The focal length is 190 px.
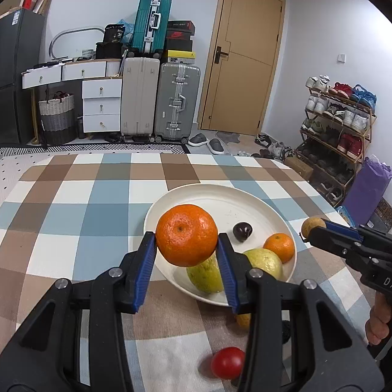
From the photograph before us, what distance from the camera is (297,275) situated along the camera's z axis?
0.208 m

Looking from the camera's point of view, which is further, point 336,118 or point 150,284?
point 336,118

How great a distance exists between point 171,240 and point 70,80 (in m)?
1.605

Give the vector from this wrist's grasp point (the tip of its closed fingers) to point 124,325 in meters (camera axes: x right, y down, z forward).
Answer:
(-0.057, 0.091, 0.000)

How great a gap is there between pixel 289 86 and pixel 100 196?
2.364m

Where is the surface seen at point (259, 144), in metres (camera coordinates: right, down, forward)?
(0.769, -0.604, 2.076)

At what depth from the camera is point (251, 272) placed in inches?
3.16

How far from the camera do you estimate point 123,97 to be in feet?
4.119

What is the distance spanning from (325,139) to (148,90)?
151.7 cm

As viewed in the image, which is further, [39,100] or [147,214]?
[39,100]

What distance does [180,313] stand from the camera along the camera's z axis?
6.08 inches

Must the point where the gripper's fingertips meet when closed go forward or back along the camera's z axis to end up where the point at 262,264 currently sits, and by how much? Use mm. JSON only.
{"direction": "forward", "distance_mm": 30}

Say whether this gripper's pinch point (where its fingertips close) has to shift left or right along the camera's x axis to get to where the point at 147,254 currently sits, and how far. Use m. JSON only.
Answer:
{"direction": "left", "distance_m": 0.019}

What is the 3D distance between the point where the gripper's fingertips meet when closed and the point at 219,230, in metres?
0.128

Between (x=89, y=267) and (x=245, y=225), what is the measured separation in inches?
7.79

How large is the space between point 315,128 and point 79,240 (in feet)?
5.740

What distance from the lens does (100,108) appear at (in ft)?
4.098

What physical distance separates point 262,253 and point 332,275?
0.162m

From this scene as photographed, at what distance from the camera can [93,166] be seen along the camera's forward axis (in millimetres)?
329

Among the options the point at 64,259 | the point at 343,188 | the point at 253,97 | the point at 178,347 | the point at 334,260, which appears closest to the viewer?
the point at 178,347

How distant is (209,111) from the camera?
2.012 m

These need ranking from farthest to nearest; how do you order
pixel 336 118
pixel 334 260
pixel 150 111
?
pixel 150 111, pixel 336 118, pixel 334 260

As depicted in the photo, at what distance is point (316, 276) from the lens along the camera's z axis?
8.18 inches

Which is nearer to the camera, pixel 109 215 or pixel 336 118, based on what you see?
pixel 109 215

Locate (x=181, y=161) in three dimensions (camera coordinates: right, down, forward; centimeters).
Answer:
(-3.1, -7.4, 40.3)

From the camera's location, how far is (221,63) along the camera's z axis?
65.48 inches

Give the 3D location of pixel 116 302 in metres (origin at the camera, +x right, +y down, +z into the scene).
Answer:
(-0.032, 0.045, 0.063)
